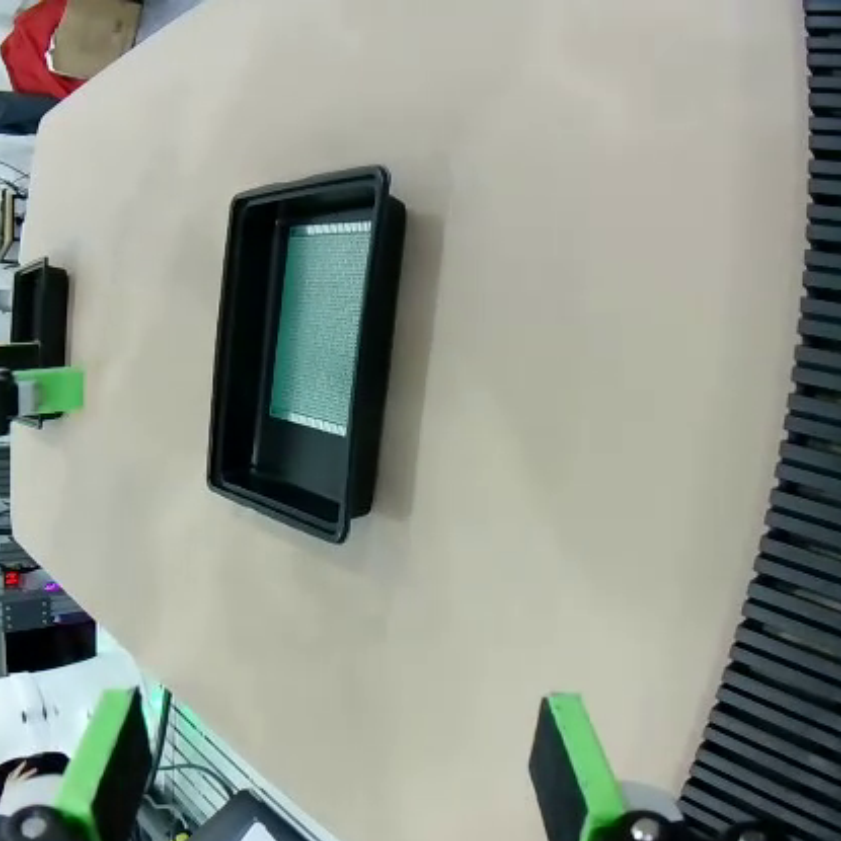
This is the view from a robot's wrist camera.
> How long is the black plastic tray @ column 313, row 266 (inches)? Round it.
8
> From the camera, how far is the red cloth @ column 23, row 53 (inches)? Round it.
100
